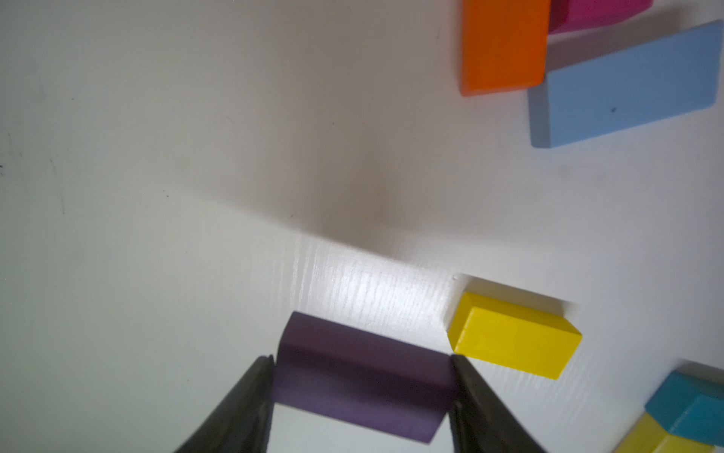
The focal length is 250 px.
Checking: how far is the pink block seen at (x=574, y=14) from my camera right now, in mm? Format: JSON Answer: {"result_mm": 94}
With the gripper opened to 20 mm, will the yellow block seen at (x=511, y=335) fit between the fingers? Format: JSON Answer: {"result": false}
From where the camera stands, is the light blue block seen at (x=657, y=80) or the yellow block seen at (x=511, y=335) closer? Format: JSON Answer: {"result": "light blue block"}
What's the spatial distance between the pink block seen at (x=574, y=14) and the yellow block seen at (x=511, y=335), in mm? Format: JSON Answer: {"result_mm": 133}
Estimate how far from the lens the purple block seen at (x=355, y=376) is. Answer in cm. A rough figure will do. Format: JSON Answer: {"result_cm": 8}
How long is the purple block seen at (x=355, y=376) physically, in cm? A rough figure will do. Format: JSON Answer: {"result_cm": 6}
